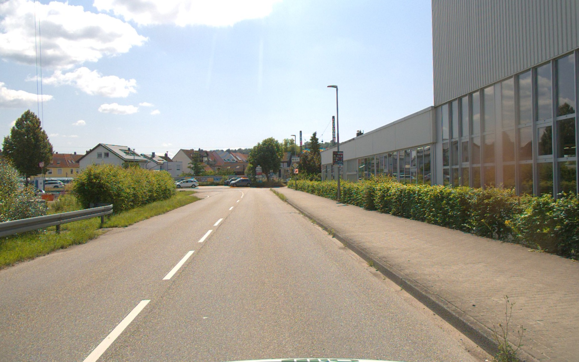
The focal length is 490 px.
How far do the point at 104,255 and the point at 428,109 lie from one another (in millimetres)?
15844

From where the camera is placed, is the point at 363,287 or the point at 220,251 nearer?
the point at 363,287

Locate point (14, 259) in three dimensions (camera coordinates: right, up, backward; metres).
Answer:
(-5.69, -1.57, -9.90)

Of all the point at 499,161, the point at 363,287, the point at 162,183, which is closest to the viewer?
the point at 363,287

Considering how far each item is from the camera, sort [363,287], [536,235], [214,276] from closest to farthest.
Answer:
[363,287], [214,276], [536,235]

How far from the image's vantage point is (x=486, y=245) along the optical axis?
9.16m

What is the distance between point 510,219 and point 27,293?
8.65 meters

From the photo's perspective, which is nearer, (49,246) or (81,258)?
(81,258)

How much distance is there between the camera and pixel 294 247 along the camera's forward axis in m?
11.1

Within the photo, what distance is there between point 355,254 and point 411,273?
8.75ft

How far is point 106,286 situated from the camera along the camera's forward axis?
714 cm

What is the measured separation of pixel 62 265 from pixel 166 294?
4.04 meters

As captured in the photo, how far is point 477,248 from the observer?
897cm

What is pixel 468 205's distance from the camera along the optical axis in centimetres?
1175

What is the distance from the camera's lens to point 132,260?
9597 mm

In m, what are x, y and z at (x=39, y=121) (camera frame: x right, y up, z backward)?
(-37.21, 7.95, -71.21)

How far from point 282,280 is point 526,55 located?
1087cm

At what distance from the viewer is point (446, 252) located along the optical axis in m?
8.70

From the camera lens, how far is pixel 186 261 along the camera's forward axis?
9.27 meters

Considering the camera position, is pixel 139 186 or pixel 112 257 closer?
pixel 112 257

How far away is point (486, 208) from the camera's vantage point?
35.1 ft

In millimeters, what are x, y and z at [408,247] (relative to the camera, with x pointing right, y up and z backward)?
(2270, -1316, -9699)

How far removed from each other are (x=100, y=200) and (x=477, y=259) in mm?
18125
